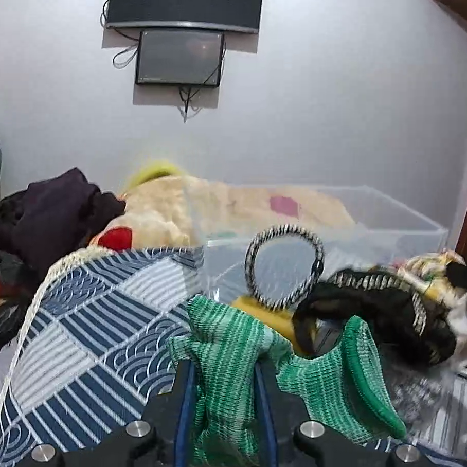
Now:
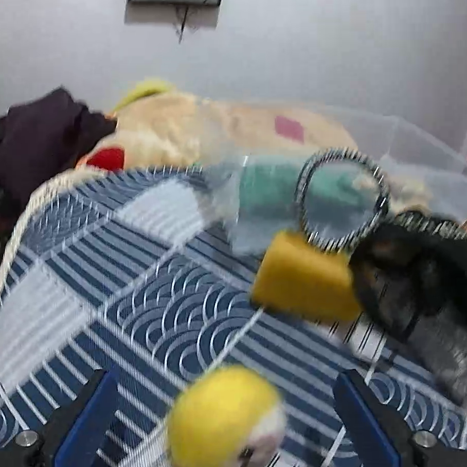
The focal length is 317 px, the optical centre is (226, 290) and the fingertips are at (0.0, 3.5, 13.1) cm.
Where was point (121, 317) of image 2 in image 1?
[117, 363]
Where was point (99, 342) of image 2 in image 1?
[99, 381]
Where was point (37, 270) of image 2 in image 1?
[54, 327]
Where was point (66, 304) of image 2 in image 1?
[75, 352]
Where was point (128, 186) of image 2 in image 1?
[130, 264]
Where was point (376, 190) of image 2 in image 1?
[314, 256]
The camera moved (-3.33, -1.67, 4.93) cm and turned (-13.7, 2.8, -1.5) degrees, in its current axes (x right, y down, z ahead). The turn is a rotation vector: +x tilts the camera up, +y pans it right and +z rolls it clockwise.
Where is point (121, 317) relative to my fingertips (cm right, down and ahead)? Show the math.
Match in image 1: (117, 363)
Lens distortion: too large to triangulate
Depth ≈ 17.8 cm
Right of the camera ≈ -6.2 cm
Down from the camera ≈ 1.6 cm
From the fingertips = (right, down, depth) - fingertips = (-6.2, 1.6, 17.8) - (0.0, 3.5, 13.1) = (-6.2, -1.9, 4.7) cm
If I closed now, would that point be between the fingertips? no
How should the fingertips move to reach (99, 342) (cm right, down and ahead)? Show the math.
Match in image 1: (99, 381)
Lens distortion: too large to triangulate
Depth ≈ 16.4 cm
Right of the camera ≈ -7.1 cm
Down from the camera ≈ 2.9 cm
From the fingertips = (right, down, depth) - fingertips = (-7.1, 2.9, 16.4) - (0.0, 3.5, 13.1) = (-7.1, -0.6, 3.3) cm
If I closed now, would that point be between the fingertips? no
